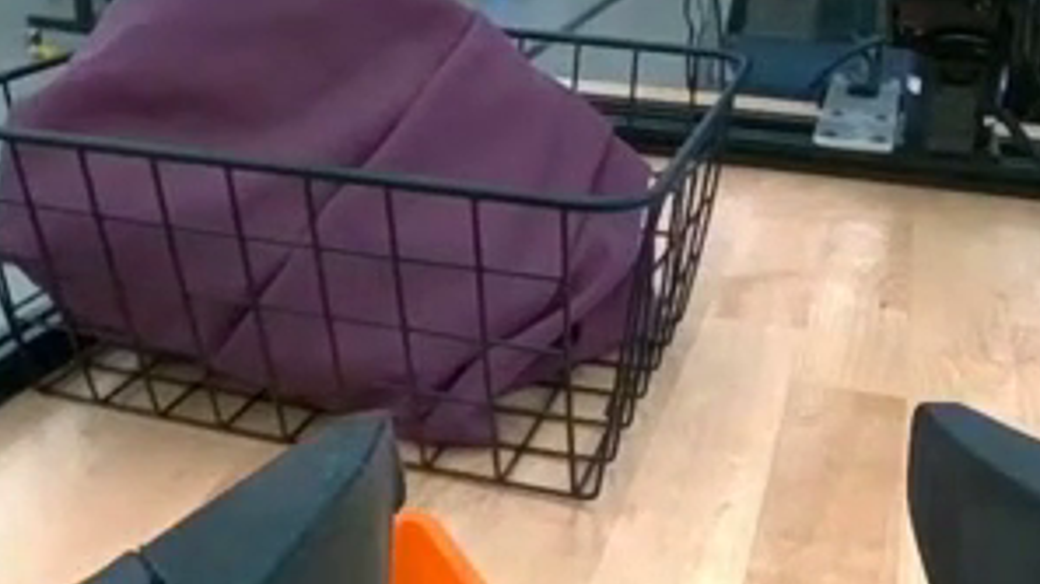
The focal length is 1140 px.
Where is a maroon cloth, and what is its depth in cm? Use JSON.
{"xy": [281, 54], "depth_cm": 44.3}
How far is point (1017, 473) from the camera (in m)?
0.087
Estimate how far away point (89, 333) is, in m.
0.453
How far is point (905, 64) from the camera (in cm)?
74.5
